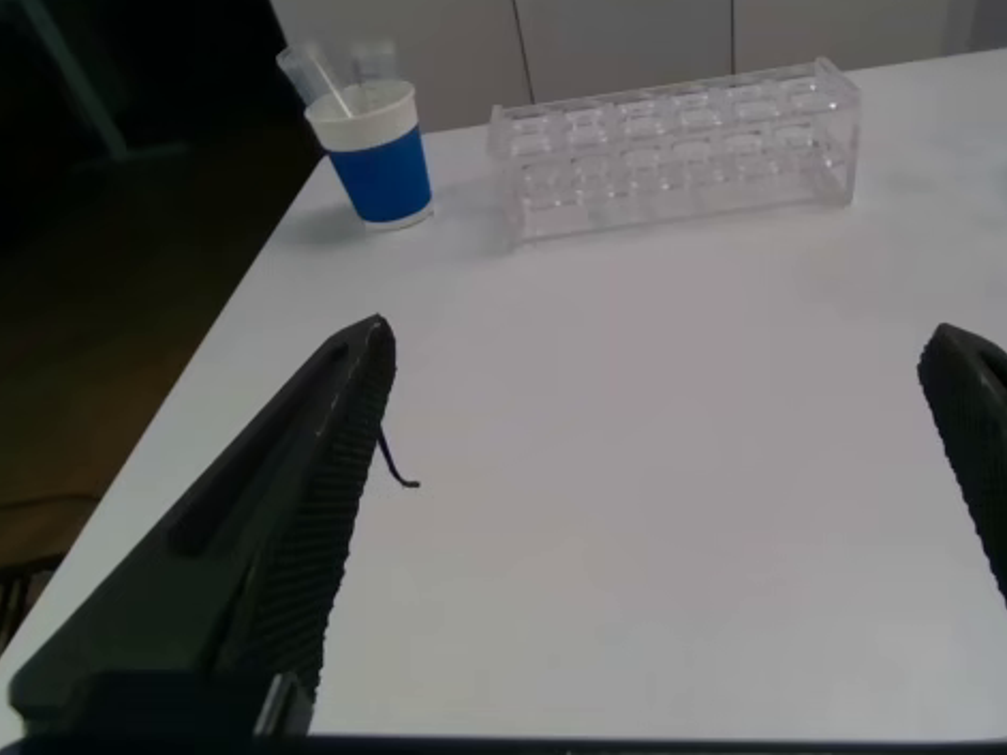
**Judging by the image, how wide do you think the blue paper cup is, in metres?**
0.063 m

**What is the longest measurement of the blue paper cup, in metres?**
0.100 m

